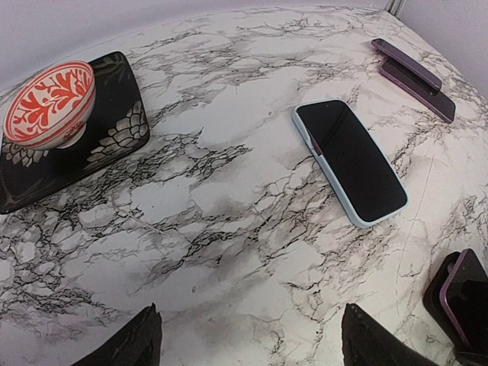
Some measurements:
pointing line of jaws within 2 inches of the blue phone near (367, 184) Nope.
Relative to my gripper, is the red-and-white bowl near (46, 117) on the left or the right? left
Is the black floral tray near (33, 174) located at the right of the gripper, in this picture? Nope.
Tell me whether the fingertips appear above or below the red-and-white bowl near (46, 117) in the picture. Below.
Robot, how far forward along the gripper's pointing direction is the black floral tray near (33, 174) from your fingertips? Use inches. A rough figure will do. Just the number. 5
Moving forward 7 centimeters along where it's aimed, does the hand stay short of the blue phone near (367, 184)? Yep.
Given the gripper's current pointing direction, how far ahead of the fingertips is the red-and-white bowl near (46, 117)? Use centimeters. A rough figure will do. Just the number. 18
